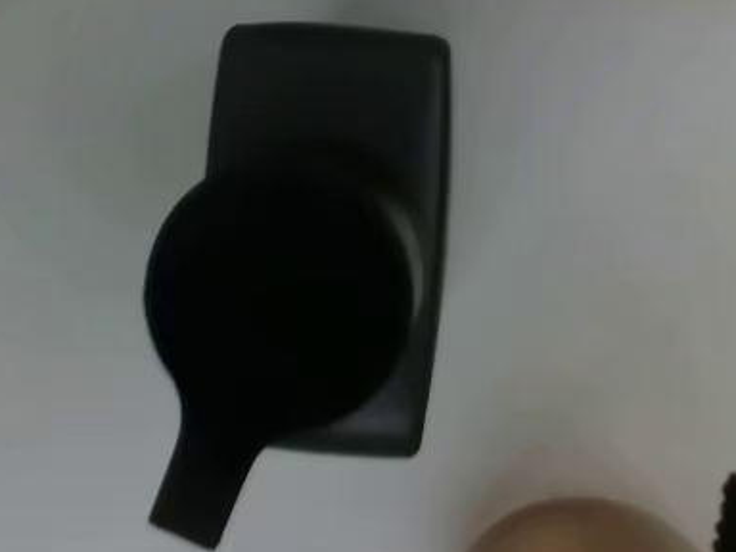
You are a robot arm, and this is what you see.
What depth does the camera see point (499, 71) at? About 264 millimeters
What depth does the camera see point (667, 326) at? About 270 millimeters
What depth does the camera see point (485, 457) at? About 278 millimeters
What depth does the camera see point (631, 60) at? About 262 millimeters
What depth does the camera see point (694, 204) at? About 266 millimeters
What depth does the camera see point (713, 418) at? About 273 millimeters
